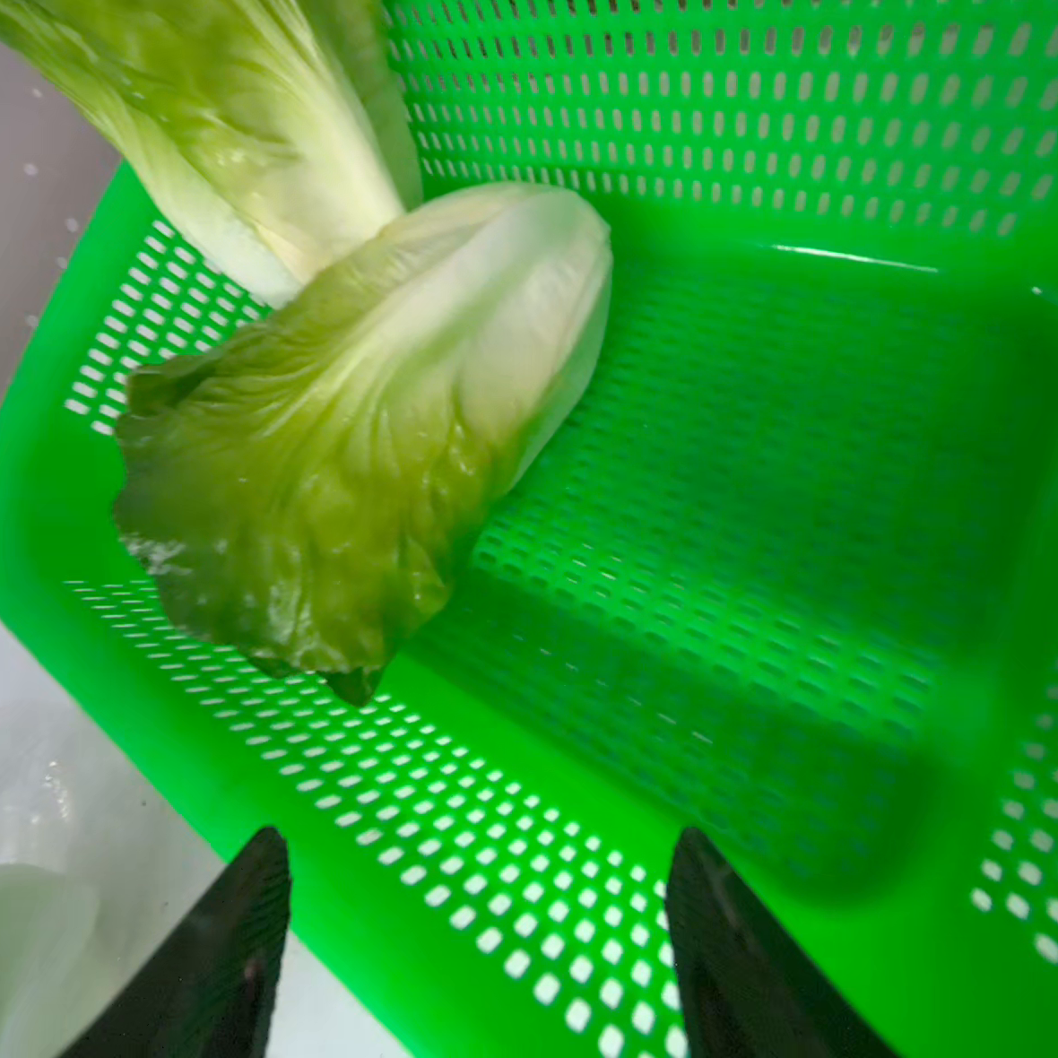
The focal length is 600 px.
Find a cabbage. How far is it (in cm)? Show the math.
Pixel: (328, 446)
Endpoints: (193, 634), (488, 185)
Span in the image = sqrt((488 - 193)^2 + (634 - 185)^2) = 537 px
Actual span: about 16.1 cm
Depth = focal length * actual span / span in the image = 600 * 16.1 / 537 = 18.0 cm
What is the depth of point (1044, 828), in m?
0.14
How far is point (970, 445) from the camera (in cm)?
18.4
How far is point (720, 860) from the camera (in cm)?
8.3
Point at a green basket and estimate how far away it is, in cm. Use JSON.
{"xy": [890, 603], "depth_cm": 18.3}
